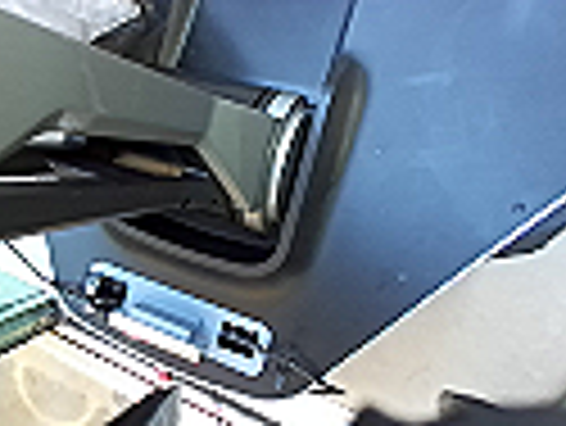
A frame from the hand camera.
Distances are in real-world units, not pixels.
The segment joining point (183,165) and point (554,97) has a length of three hundred six millimetres.
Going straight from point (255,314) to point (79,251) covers two hundred thirty-eight millimetres.
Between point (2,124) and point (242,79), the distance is three hundred twenty-two millimetres.
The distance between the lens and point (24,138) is one hundred twenty-seven millimetres.
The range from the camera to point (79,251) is four hundred eighty-six millimetres.
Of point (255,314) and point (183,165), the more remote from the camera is point (255,314).
